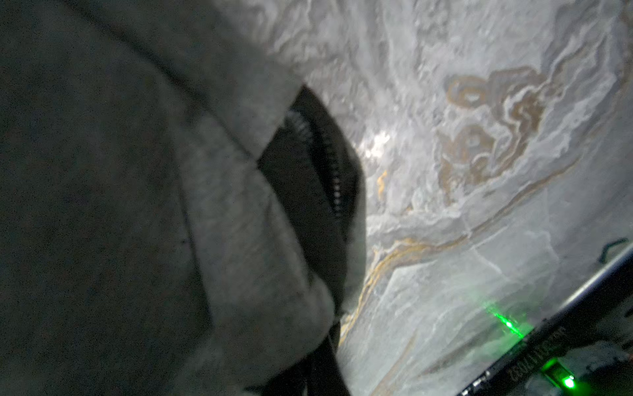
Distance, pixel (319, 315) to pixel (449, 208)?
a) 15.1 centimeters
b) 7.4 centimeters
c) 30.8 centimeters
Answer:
b
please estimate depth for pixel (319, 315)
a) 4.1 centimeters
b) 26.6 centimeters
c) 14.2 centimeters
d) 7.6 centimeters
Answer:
d
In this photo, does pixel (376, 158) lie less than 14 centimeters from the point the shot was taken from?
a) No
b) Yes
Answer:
b
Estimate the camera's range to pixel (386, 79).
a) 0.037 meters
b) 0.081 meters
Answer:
b
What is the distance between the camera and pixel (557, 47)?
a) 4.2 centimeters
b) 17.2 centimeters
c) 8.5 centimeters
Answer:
c
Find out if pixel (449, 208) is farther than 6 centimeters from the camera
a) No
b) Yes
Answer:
b
